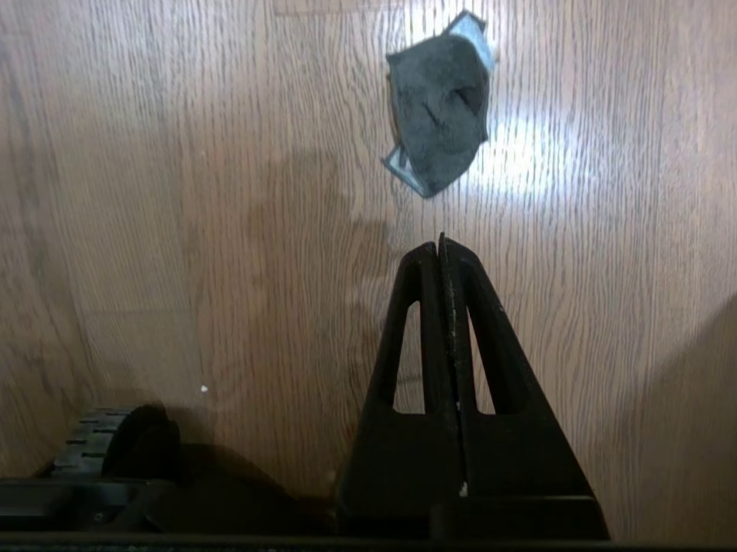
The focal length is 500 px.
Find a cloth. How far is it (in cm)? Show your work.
Position in the image: (439, 115)
Edge pixels: (436, 195), (441, 31)
Span in the image = √((441 − 436)² + (195 − 31)²) = 164 px
Actual span ≈ 15.1 cm
Distance = focal length × actual span / span in the image = 500 × 15.1 / 164 = 46.0 cm
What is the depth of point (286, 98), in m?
0.505
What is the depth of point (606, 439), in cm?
56.6
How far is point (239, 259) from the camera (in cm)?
53.9
